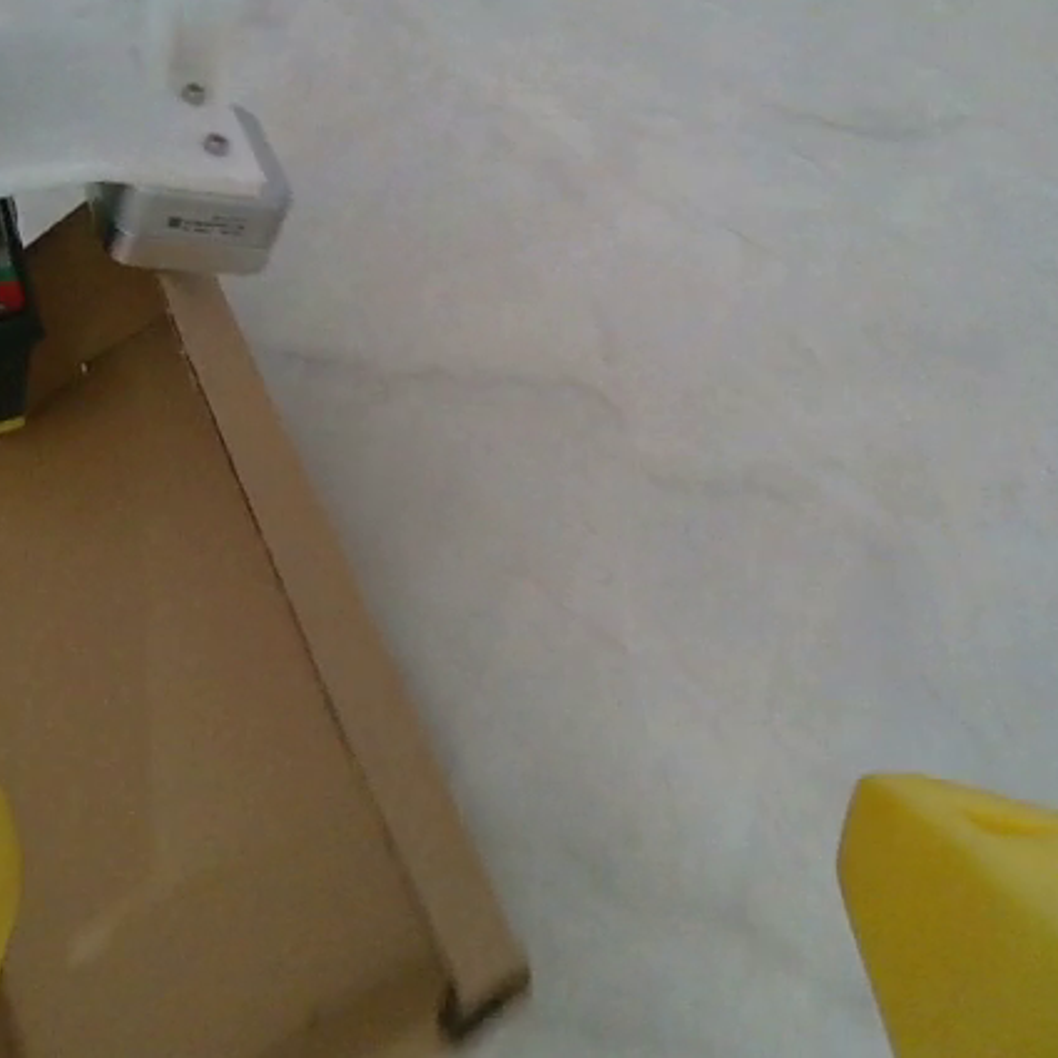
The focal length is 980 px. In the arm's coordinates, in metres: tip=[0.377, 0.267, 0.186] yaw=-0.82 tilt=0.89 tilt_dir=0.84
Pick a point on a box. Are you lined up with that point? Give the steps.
Box: pixel (93, 611)
Spot straight below the gripper: (486, 870)
Error right in the picture ≈ -0.109 m
Error up in the picture ≈ 0.070 m
Picture right, in the arm's axes = (cos(yaw), sin(yaw)) = (cos(-0.82), sin(-0.82)) = (0.682, -0.731)
Picture up, in the arm's axes = (-sin(yaw), cos(yaw)) = (0.731, 0.682)
Move = error right * picture right + error up * picture up = -0.109 * (0.682, -0.731) + 0.070 * (0.731, 0.682) = (-0.023, 0.127) m
New position = tip + move = (0.377, 0.267) + (-0.023, 0.127) = (0.354, 0.394) m
Length of the move = sqrt((-0.023)^2 + 0.127^2) = 0.129 m
Lined up (within 0.02 m)? 0.129 >= 0.02, so no
